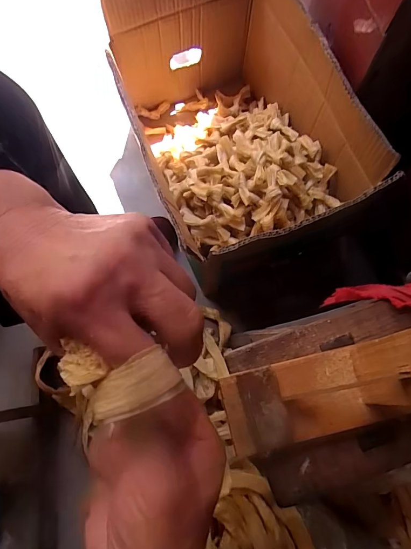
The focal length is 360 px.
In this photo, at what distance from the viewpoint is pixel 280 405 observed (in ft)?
0.870

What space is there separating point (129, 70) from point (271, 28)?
27.0 centimetres

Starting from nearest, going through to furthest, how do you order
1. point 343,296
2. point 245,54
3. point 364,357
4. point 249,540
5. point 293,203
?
point 364,357 < point 343,296 < point 249,540 < point 293,203 < point 245,54

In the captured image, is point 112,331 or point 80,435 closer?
point 112,331

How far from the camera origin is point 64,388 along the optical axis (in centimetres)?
61.0

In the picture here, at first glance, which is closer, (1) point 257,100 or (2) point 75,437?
(2) point 75,437

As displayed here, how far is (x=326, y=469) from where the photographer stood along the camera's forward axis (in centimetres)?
28.3

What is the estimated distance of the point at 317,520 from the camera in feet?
1.597

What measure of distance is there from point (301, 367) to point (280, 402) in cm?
3.4

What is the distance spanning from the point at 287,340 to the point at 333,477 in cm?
11.0

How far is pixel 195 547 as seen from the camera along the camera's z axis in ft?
0.556

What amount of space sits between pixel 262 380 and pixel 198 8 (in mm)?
641

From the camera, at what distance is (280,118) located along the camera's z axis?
65.6 centimetres

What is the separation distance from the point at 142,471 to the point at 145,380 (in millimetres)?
47

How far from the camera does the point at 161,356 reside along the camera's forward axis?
0.519 ft

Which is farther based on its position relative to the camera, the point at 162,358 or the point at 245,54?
the point at 245,54

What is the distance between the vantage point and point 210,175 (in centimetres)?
54.6

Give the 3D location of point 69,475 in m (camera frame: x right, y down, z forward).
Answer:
(-0.238, 0.349, 0.611)

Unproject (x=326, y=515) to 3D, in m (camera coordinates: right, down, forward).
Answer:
(0.166, 0.332, 0.494)

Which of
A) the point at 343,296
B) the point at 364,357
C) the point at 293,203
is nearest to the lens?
the point at 364,357

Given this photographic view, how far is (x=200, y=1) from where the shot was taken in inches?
23.79

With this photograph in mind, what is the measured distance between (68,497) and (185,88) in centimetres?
82.4

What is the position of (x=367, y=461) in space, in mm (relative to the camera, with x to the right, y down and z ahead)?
(128, 149, 286)
